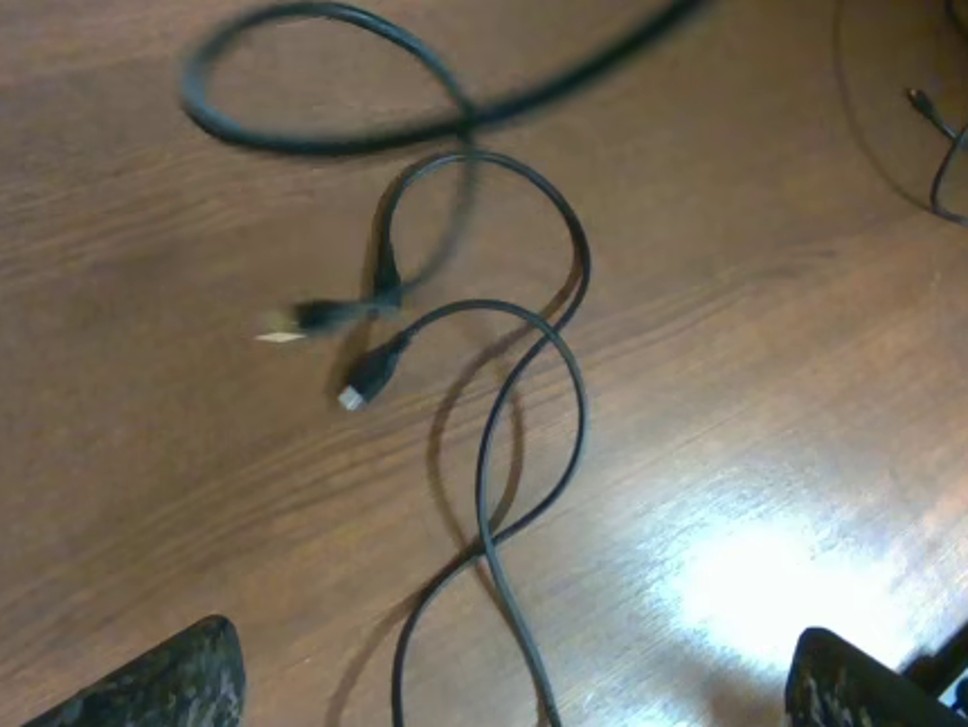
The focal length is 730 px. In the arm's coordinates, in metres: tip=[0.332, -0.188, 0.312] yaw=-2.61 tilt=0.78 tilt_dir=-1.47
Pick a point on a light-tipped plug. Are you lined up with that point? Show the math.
Light-tipped plug: at (372, 370)
Where the gripper would land if lowered straight down: (291, 600)
Gap right in the picture: about 0.033 m
Gap up in the picture: about 0.130 m
Picture right, in the arm's axes = (cos(yaw), sin(yaw)) = (cos(-2.61), sin(-2.61)) = (-0.862, -0.507)
Picture up, in the arm's axes = (-sin(yaw), cos(yaw)) = (0.507, -0.862)
Move = gap right * picture right + gap up * picture up = 0.033 * (-0.862, -0.507) + 0.130 * (0.507, -0.862) = (0.037, -0.129) m
Goal = tip + move = (0.332, -0.188) + (0.037, -0.129) = (0.369, -0.317) m
Length of the move = sqrt(0.037^2 + (-0.129)^2) = 0.134 m
Lined up (within 0.02 m)? 0.134 >= 0.02, so no
